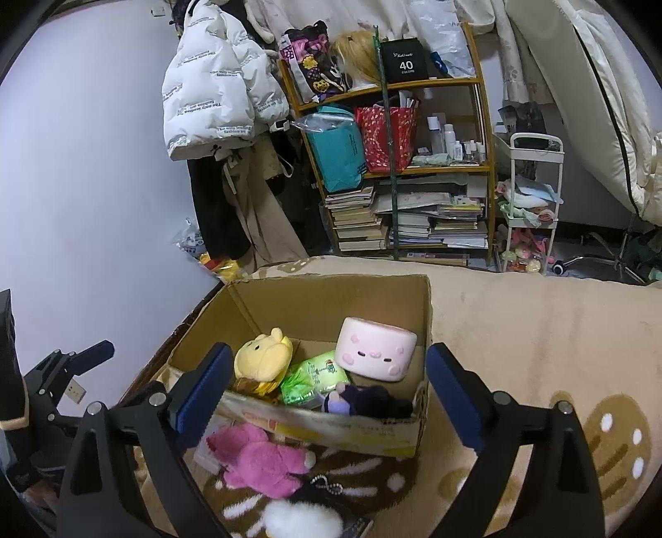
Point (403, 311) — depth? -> 260 mm.
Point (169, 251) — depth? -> 1005 mm.
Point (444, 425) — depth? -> 208 mm.
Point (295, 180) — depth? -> 1075 mm.
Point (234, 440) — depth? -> 205 mm.
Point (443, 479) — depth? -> 163 mm.
